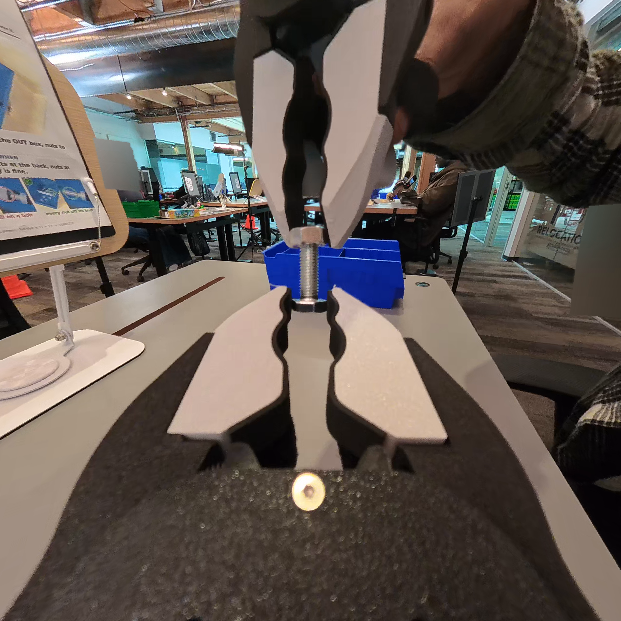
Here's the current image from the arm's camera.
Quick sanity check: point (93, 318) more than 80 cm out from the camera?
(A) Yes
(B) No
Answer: (B) No
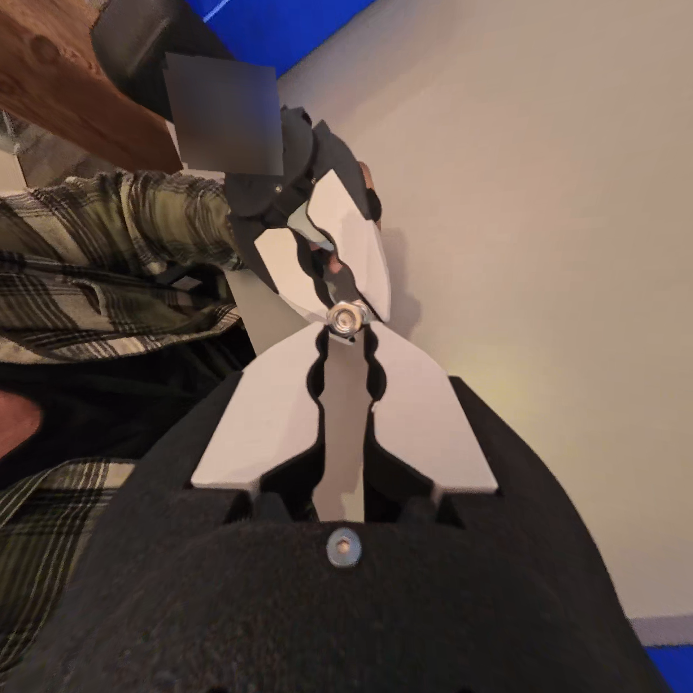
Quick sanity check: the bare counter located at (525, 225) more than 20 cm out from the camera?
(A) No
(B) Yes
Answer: (B) Yes
